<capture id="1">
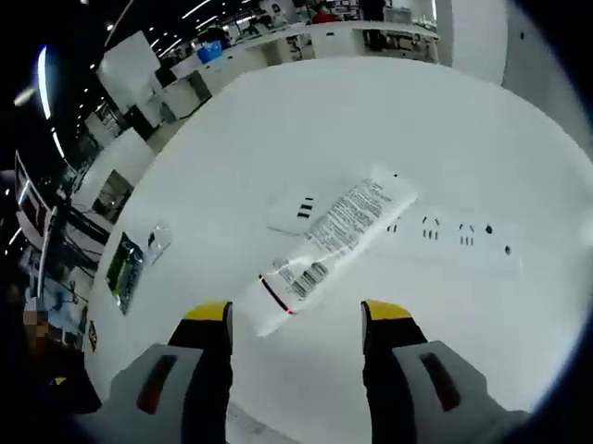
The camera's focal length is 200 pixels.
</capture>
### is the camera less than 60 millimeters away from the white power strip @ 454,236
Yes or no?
No

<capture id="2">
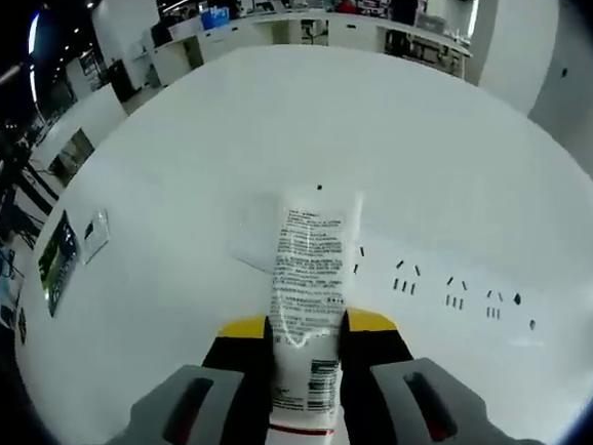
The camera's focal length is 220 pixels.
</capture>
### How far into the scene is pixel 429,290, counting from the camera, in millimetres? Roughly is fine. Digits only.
121

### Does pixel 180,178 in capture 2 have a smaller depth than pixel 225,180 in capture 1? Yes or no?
Yes

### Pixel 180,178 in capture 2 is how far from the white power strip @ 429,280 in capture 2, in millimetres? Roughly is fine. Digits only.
237

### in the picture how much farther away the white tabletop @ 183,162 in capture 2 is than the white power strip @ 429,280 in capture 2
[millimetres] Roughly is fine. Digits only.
85

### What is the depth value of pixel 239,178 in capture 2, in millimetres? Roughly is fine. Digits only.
187

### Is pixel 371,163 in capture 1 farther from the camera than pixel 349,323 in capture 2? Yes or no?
Yes

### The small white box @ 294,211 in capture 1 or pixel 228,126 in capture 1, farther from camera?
pixel 228,126 in capture 1

